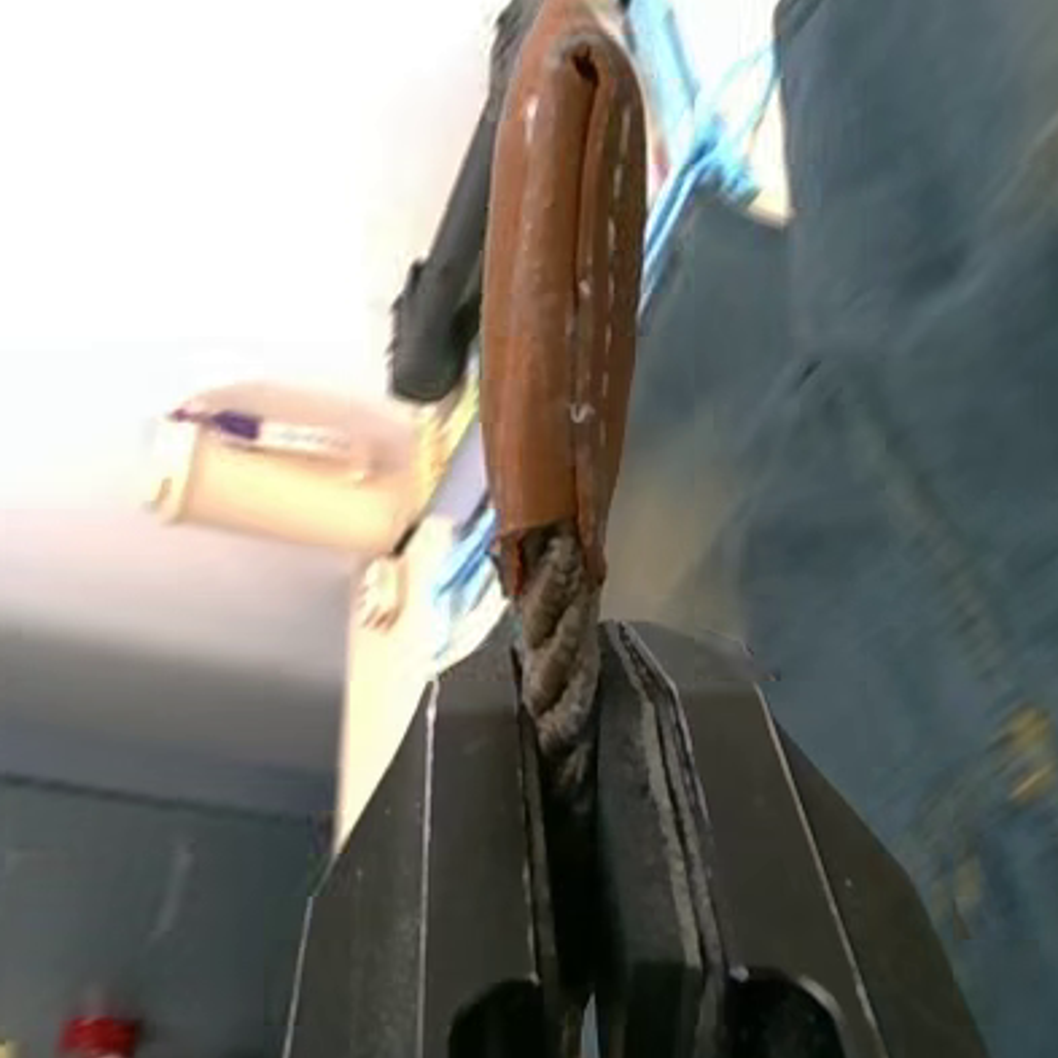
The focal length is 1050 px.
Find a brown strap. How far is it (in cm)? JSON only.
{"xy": [566, 208], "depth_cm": 7.4}
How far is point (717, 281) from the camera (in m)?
0.411
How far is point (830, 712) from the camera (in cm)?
29.2
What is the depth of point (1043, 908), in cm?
20.9
